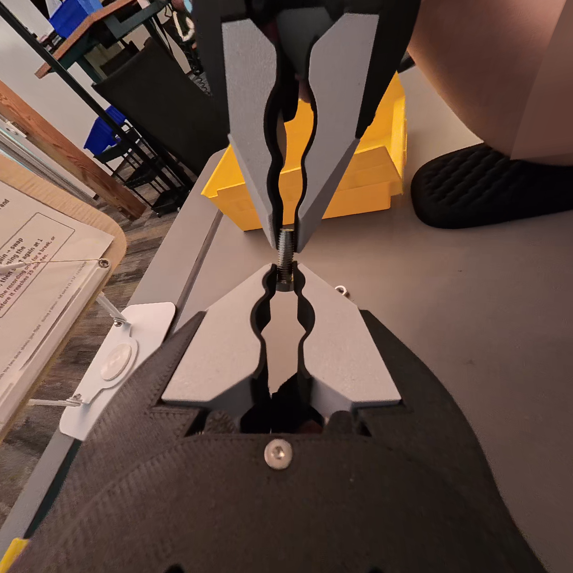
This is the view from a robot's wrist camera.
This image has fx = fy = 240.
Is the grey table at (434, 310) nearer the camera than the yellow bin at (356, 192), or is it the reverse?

I'd say the grey table.

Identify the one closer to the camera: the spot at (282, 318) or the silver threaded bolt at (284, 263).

The silver threaded bolt at (284, 263) is in front.

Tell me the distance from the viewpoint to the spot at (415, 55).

The depth is 205 mm.

